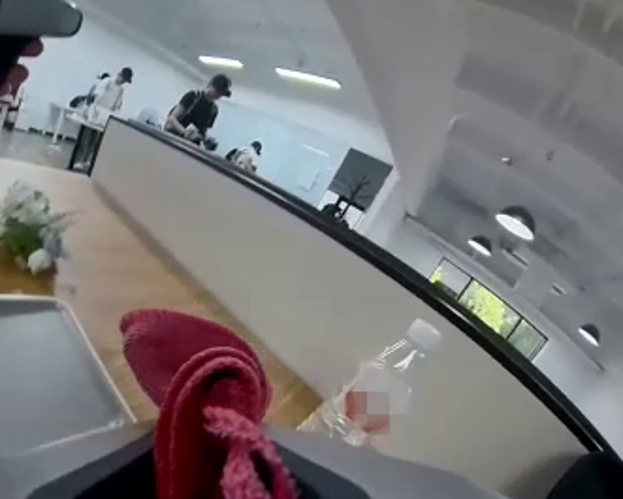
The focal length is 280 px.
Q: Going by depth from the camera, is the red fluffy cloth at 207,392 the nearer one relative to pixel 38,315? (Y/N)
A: Y
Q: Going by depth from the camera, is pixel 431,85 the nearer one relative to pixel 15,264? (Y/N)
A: N
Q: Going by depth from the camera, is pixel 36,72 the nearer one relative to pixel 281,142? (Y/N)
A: Y
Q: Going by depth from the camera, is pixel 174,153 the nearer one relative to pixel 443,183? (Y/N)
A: Y
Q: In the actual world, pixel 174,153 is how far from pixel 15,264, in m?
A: 0.48 meters
